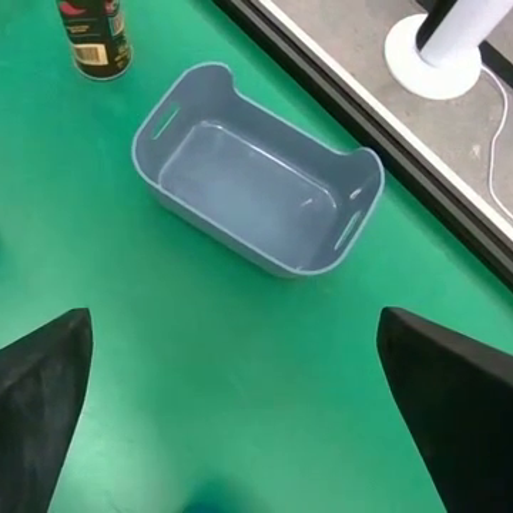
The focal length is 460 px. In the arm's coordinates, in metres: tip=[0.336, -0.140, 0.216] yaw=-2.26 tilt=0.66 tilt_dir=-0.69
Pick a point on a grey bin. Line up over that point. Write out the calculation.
Grey bin: at (277, 193)
Going straight down, the gripper lands at: (217, 376)
Error right in the image ≈ 0.047 m
Error up in the image ≈ 0.137 m
Image right, in the arm's axes = (cos(yaw), sin(yaw)) = (cos(-2.26), sin(-2.26)) = (-0.636, -0.772)
Image up, in the arm's axes = (-sin(yaw), cos(yaw)) = (0.772, -0.636)
Move = error right * image right + error up * image up = 0.047 * (-0.636, -0.772) + 0.137 * (0.772, -0.636) = (0.076, -0.123) m
Goal = tip + move = (0.336, -0.140) + (0.076, -0.123) = (0.412, -0.263) m
Distance to move = sqrt(0.076^2 + (-0.123)^2) = 0.145 m
Already lined up (within 0.02 m)? 0.145 >= 0.02, so no
